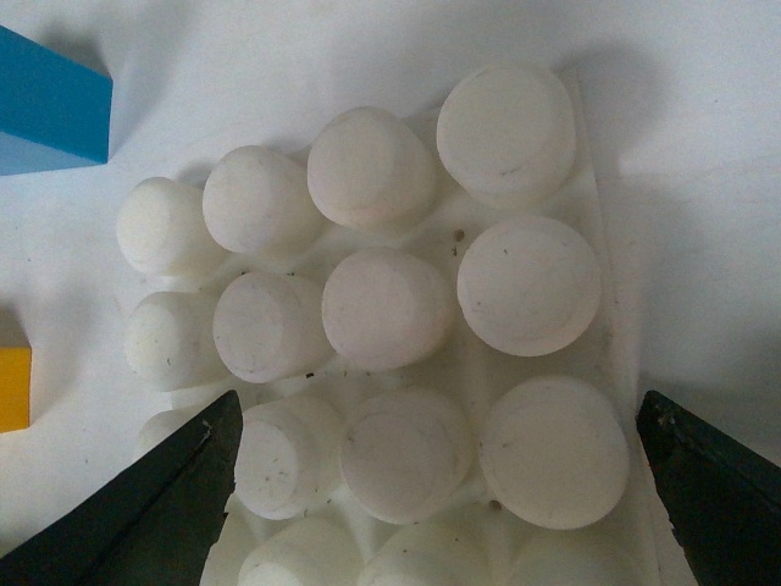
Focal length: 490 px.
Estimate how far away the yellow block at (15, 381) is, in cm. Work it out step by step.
Physical span ≈ 3.3 cm
Opposite edges: (15, 348), (15, 429)
Apparent span = 429 − 348 = 81 px
Depth = focal length × physical span ÷ apparent span = 490 × 3.3 ÷ 81 = 20.0 cm
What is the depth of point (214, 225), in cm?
11.9
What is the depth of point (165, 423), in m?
0.13
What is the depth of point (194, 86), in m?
0.16
